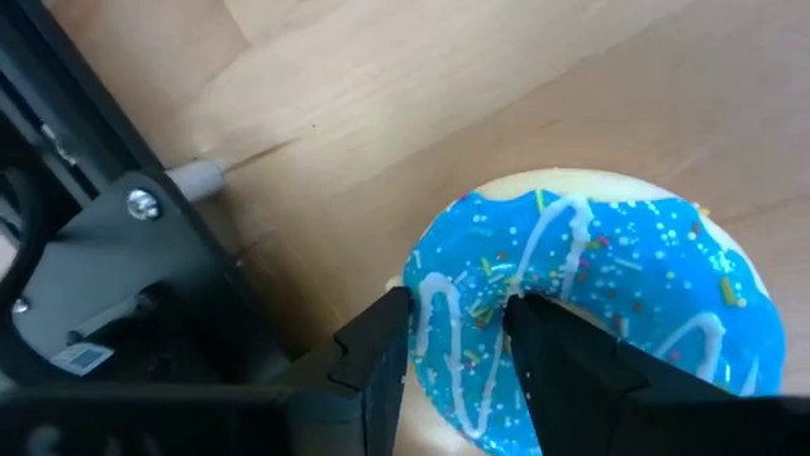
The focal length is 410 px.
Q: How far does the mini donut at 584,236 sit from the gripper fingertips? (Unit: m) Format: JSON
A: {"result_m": 0.045}
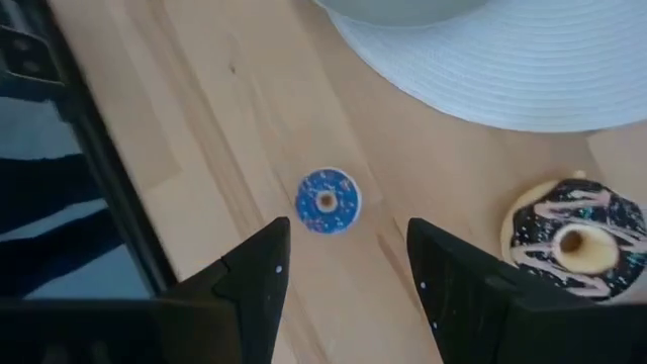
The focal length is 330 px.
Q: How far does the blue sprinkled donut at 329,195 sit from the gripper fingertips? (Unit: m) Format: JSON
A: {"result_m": 0.121}
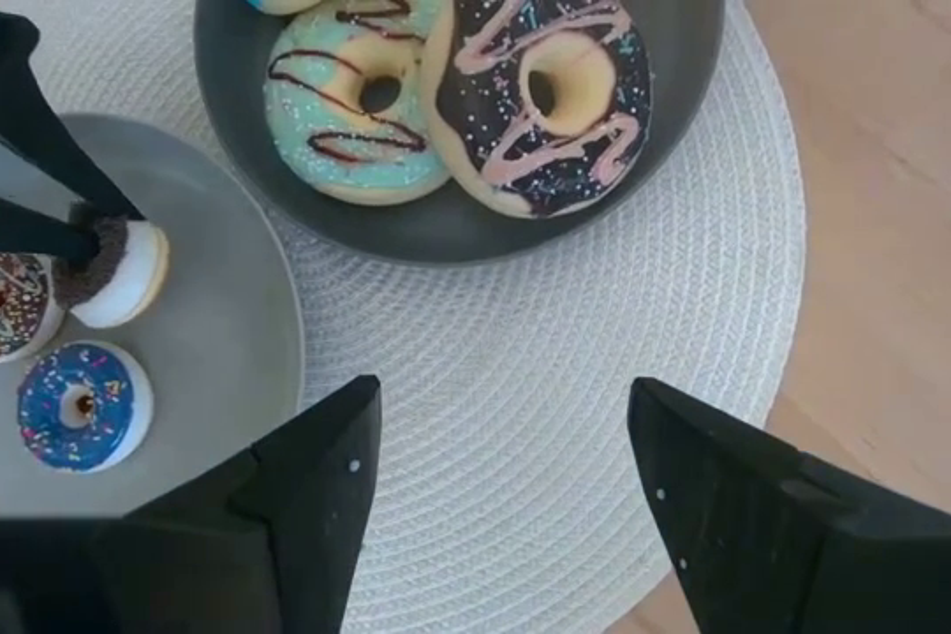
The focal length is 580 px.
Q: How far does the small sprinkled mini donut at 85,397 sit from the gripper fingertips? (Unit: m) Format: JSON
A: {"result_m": 0.183}
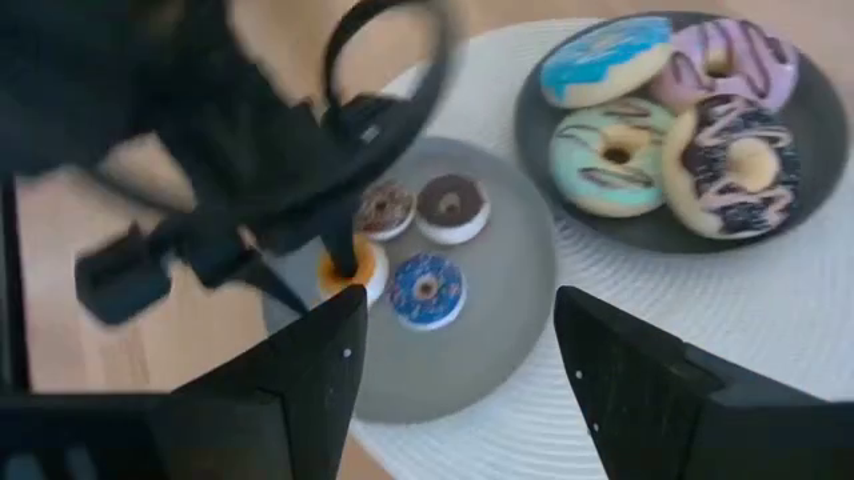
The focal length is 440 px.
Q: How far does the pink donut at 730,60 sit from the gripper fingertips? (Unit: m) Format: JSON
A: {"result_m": 0.292}
